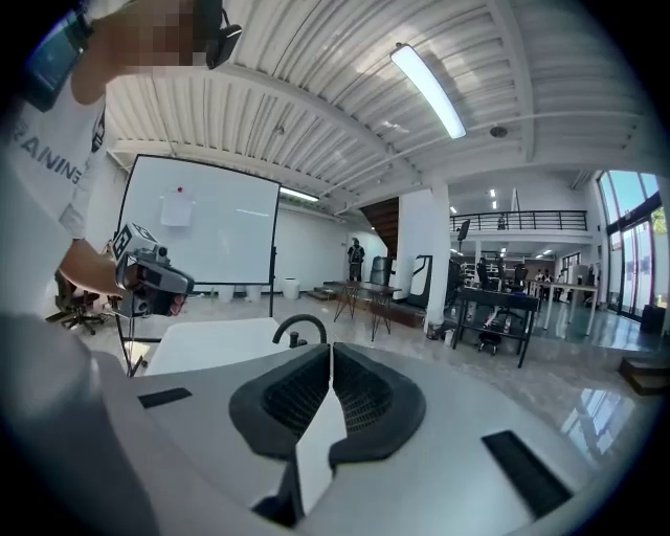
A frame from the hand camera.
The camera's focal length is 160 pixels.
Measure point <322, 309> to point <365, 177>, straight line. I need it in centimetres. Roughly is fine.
309 cm.
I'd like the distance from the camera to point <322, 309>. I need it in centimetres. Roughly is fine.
356 cm.
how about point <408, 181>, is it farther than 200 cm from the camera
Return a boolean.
True
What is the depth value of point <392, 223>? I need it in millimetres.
4406 mm.
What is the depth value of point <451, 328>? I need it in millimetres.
2059 mm.
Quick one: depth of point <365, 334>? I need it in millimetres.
2357 mm.
